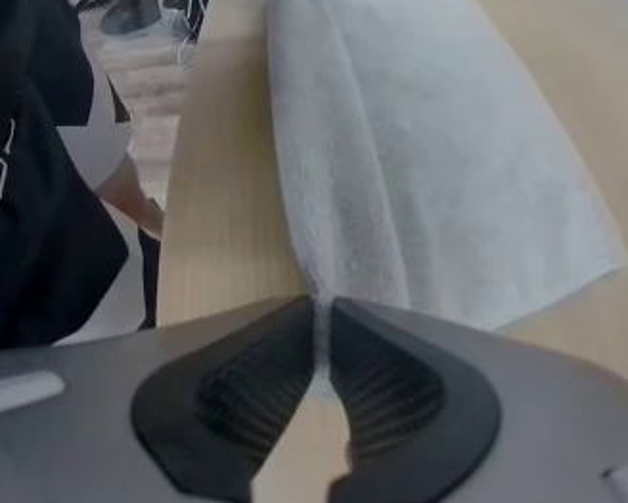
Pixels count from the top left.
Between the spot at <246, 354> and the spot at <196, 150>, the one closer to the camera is the spot at <246, 354>.
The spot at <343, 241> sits 130 mm from the camera.
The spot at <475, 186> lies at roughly 147 mm from the camera.
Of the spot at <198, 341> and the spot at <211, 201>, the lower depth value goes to the spot at <198, 341>.
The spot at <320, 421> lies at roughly 120 mm from the camera.
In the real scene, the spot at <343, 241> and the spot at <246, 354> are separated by 68 mm, point to point.
